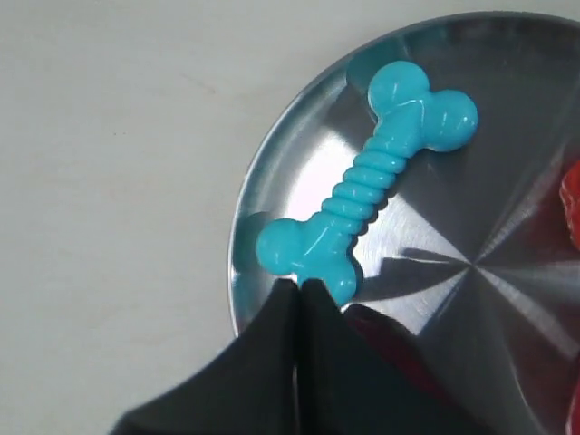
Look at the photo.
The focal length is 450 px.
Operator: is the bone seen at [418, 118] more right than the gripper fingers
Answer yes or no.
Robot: yes
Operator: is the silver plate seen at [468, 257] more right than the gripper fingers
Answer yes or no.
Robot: yes
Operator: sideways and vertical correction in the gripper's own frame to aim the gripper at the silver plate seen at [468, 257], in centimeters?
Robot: 9.1 cm right, 3.4 cm down.
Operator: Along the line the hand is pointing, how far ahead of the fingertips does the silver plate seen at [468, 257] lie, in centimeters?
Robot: Approx. 10.2 cm.
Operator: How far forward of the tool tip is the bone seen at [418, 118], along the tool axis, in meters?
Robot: 0.119 m forward.
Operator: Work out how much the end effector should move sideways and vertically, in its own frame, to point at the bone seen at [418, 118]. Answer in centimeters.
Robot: 6.3 cm right, 3.4 cm up.
